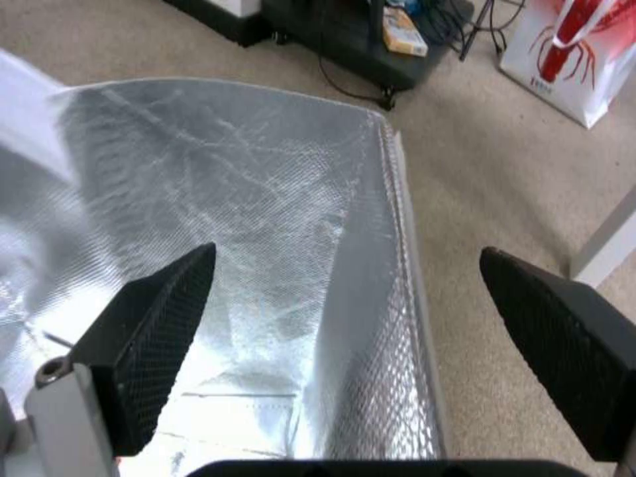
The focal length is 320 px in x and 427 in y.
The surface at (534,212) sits 615 millimeters from the camera.
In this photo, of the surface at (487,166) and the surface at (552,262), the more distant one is the surface at (487,166).
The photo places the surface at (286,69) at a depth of 766 millimeters.
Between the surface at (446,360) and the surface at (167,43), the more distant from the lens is the surface at (167,43).
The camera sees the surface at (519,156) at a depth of 731 millimeters.
